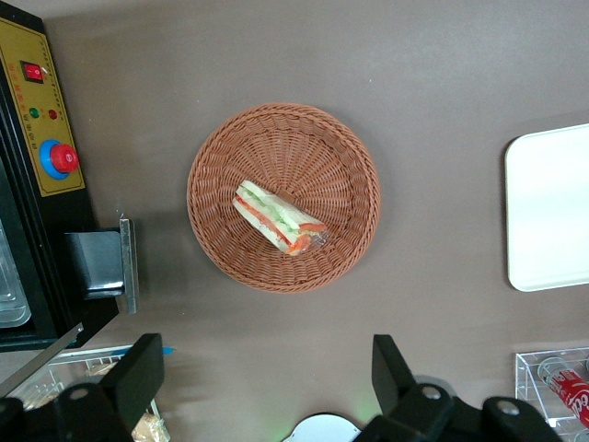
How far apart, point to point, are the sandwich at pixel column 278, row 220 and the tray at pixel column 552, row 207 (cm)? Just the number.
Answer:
44.2
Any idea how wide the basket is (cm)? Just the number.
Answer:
29.1
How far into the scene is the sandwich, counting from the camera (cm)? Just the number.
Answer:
49.7
